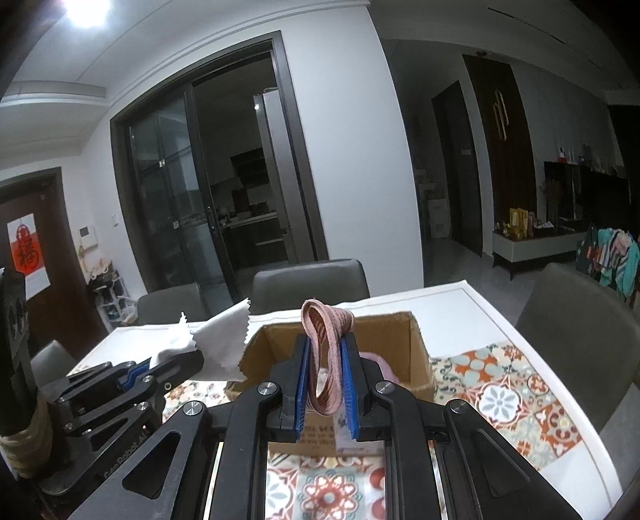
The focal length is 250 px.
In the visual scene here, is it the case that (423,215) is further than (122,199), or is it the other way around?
(423,215)

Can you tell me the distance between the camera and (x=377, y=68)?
104.3 centimetres

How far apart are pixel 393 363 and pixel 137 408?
0.356m

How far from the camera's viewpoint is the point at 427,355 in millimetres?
241

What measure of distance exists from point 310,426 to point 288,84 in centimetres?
158.8

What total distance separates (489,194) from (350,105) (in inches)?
68.99

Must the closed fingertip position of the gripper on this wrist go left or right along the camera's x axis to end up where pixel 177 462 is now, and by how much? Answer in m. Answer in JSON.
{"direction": "left", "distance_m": 0.039}

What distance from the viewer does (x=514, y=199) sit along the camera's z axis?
1894 millimetres

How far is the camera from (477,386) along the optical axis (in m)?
0.326

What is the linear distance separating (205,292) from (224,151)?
2453 millimetres

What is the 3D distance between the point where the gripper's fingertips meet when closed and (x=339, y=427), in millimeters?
170

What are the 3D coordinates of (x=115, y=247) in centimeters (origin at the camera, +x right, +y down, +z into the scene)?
(-180.3, -24.8, 156.2)

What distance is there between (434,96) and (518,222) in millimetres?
2078

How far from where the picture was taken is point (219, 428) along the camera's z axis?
6.3cm

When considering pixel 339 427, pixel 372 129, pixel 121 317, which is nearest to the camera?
pixel 339 427

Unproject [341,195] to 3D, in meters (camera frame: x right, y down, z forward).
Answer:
(0.105, -0.461, 1.366)

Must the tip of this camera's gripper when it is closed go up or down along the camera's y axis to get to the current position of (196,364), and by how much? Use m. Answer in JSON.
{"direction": "down", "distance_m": 0.021}

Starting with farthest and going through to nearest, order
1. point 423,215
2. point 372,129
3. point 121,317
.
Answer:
point 423,215 → point 121,317 → point 372,129

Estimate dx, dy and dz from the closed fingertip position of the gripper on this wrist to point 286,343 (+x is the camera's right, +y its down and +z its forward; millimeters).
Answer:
(-59, 70, 248)

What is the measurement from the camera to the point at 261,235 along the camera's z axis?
3.438 meters

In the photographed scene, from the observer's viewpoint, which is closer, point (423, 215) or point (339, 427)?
point (339, 427)

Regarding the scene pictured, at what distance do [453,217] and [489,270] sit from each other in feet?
4.145

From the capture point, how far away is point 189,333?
0.480 feet

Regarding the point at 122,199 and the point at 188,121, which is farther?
the point at 122,199

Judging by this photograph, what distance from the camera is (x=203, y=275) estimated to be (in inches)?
69.36

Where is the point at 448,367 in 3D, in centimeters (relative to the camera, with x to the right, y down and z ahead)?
(22.7, 16.8, 38.7)

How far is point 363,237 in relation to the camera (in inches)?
57.13
